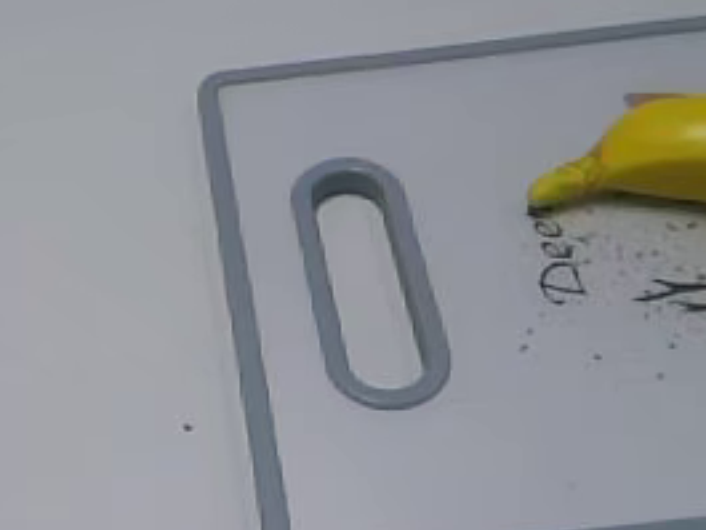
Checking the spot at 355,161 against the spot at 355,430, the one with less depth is the spot at 355,430.
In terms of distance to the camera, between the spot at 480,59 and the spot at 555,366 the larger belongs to the spot at 480,59.
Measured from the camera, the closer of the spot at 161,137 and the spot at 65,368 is the spot at 65,368.
